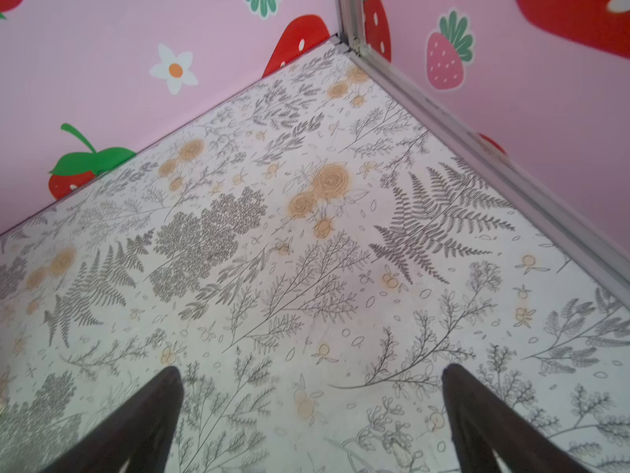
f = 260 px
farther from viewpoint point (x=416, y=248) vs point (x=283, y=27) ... Point (x=283, y=27).
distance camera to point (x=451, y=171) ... 270 millimeters.
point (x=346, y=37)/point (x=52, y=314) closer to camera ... Point (x=52, y=314).
